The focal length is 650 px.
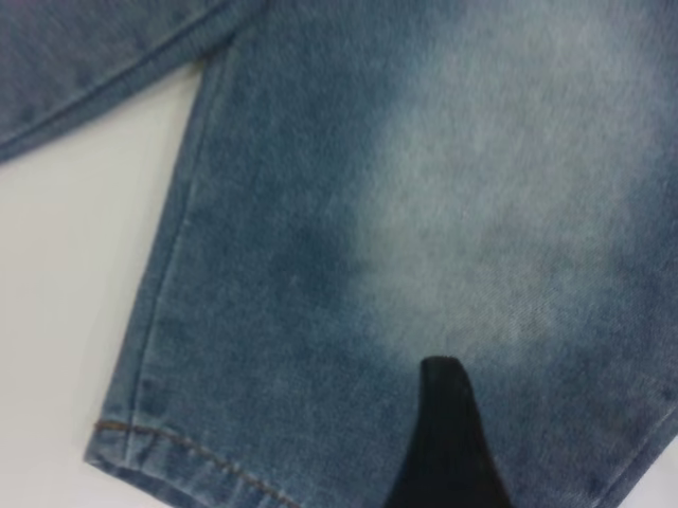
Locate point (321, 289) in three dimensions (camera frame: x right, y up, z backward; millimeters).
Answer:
(-10, -10, -249)

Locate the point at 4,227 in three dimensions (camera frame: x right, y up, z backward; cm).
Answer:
(-13.3, 1.4, -25.6)

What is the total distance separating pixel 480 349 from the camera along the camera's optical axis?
250 mm

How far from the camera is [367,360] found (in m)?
0.25

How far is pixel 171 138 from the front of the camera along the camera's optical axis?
25.7cm

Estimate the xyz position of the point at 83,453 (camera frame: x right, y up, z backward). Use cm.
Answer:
(-10.3, -7.5, -25.7)

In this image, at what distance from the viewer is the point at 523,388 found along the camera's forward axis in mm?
251

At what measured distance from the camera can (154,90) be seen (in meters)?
0.26

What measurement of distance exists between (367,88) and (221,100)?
0.06 metres

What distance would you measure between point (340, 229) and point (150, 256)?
0.07m

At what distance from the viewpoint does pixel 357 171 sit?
24.7cm

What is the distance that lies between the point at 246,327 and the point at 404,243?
0.07m

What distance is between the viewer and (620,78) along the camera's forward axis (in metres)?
0.25

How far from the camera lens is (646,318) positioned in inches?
9.70

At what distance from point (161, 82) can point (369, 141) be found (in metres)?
0.09

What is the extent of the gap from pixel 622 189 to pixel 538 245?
0.04 metres

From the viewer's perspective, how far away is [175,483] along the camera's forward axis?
25.5 cm

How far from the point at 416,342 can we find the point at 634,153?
0.355 feet
